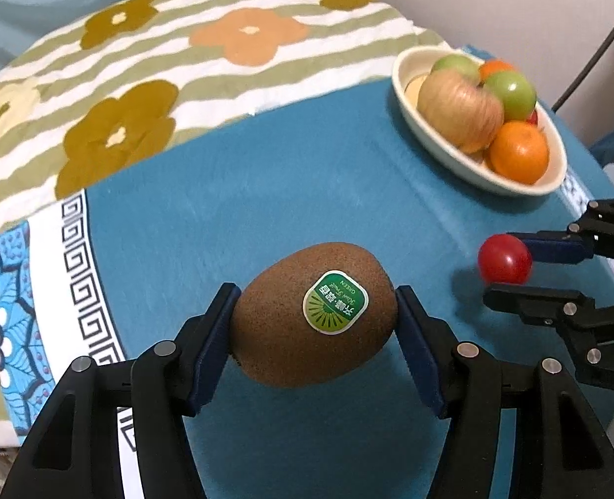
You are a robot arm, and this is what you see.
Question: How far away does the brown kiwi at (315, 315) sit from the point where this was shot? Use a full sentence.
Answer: The estimated depth of the brown kiwi at (315, 315) from the camera is 91 millimeters.

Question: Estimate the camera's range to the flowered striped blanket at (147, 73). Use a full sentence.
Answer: The scene depth at the flowered striped blanket at (147, 73) is 487 millimeters.

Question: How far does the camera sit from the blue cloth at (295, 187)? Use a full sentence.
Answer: The camera is separated from the blue cloth at (295, 187) by 206 millimeters.

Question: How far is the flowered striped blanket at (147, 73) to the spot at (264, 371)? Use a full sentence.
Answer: The distance separating the flowered striped blanket at (147, 73) and the spot at (264, 371) is roughly 641 millimeters.

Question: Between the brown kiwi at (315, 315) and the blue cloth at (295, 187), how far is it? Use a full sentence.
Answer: The blue cloth at (295, 187) and the brown kiwi at (315, 315) sit about 131 millimeters from each other.

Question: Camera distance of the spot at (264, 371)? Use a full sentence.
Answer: The camera's distance to the spot at (264, 371) comes out to 94 millimeters.

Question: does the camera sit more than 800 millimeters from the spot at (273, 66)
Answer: No.

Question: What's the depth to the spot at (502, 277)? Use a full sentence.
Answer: The camera sees the spot at (502, 277) at a depth of 132 millimeters.

